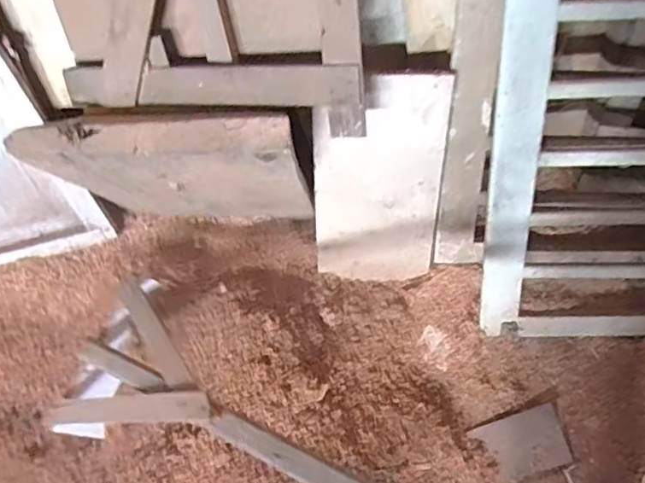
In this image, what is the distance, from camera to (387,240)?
1020 mm

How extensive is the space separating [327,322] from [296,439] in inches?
8.14

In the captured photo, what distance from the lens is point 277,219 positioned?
3.631ft

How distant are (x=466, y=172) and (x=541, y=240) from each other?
257 millimetres

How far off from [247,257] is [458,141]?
1.518 ft

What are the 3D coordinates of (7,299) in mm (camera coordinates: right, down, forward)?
(-584, 107, 1105)

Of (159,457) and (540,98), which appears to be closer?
(540,98)

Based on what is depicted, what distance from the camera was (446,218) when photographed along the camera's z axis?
98.8cm

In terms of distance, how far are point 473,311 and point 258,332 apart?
1.326 ft

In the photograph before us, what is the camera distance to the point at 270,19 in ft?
2.460

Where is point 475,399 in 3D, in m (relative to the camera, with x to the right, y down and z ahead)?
(0.287, 0.294, 1.026)

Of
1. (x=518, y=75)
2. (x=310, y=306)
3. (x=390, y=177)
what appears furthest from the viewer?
(x=310, y=306)

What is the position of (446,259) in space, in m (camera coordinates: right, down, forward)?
(0.240, 0.035, 1.049)

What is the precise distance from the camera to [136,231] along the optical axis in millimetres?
1114

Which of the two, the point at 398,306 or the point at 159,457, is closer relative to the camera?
the point at 159,457

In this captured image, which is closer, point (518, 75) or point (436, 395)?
point (518, 75)

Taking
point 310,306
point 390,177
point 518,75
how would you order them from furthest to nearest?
point 310,306 → point 390,177 → point 518,75

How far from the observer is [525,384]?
1027mm

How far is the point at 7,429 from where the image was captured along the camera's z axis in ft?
3.586

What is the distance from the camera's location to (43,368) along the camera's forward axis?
1.115m

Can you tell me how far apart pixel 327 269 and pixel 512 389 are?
16.32 inches

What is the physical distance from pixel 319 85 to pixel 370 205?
0.888ft

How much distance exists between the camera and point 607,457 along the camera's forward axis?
3.174 feet
